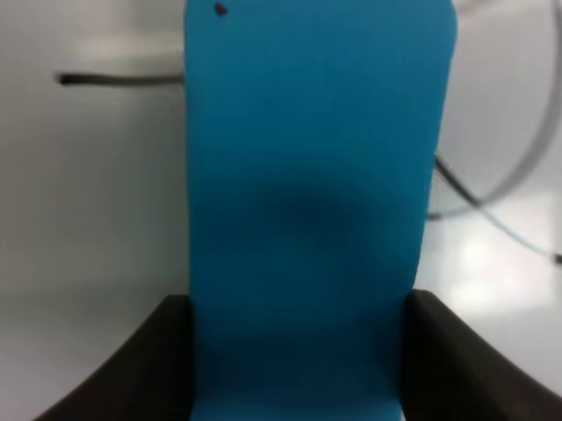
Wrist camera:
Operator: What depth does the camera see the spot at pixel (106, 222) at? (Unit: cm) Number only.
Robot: 13.3
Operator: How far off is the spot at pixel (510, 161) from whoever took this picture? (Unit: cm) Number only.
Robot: 13.6
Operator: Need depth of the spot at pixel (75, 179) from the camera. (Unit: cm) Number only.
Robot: 13.0
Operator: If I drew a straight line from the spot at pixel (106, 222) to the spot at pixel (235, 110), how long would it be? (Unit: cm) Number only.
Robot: 5.3
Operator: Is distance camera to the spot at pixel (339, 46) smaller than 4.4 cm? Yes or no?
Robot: No
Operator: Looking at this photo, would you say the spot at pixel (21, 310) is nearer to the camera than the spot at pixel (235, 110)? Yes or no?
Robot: No
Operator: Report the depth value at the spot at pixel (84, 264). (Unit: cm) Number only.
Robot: 13.5
